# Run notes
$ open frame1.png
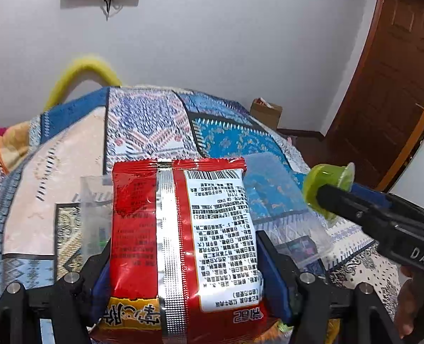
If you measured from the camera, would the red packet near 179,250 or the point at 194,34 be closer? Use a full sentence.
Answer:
Of the red packet near 179,250 and the point at 194,34, nearest the camera position is the red packet near 179,250.
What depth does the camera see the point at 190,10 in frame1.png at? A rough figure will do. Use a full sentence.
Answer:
From the lens, the point at 190,10 in frame1.png is about 948 mm away.
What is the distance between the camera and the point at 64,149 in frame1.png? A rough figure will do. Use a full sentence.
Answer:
The camera sees the point at 64,149 in frame1.png at a depth of 314 mm.
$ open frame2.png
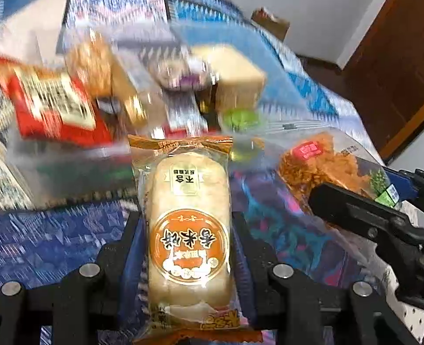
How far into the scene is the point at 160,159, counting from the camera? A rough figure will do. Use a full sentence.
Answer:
The z-distance from the camera to the point at 160,159 is 120 mm.
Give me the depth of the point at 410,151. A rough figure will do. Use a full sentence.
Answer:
The scene depth at the point at 410,151 is 1023 mm.
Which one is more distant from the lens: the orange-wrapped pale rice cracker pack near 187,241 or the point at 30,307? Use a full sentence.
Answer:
Ranking the orange-wrapped pale rice cracker pack near 187,241 and the point at 30,307 by depth, the farther comes out as the orange-wrapped pale rice cracker pack near 187,241.
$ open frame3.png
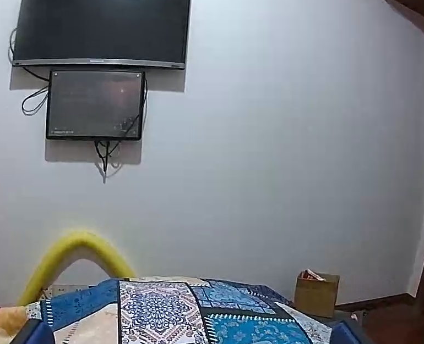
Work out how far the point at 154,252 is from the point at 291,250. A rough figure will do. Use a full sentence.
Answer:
The estimated distance from the point at 291,250 to the point at 154,252 is 716 mm.
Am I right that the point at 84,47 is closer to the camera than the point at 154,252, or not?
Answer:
Yes
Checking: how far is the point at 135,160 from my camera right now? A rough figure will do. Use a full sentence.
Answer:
Seen from the camera, the point at 135,160 lies at a depth of 1436 mm.
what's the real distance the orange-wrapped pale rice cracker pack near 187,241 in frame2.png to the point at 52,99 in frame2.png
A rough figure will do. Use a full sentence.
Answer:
The straight-line distance between the orange-wrapped pale rice cracker pack near 187,241 in frame2.png and the point at 52,99 in frame2.png is 127 mm.
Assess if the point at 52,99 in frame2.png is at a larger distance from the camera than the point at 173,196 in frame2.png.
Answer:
Yes
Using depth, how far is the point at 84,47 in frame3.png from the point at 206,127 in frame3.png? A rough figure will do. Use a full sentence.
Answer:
The distance from the point at 84,47 in frame3.png to the point at 206,127 in frame3.png is 639 mm.
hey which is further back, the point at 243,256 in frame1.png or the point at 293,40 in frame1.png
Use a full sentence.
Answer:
Given the point at 243,256 in frame1.png and the point at 293,40 in frame1.png, the farther one from the lens is the point at 293,40 in frame1.png.
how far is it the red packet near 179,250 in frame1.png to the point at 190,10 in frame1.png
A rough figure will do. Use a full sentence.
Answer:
The red packet near 179,250 in frame1.png and the point at 190,10 in frame1.png sit about 1267 mm from each other.
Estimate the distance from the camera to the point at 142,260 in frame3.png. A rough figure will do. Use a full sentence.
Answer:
The point at 142,260 in frame3.png has a depth from the camera of 1484 mm.
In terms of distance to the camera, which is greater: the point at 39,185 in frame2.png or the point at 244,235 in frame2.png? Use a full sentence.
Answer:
Comparing how far the point at 39,185 in frame2.png and the point at 244,235 in frame2.png are from the camera, the farther is the point at 39,185 in frame2.png.
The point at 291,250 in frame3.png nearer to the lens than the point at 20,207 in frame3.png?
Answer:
No
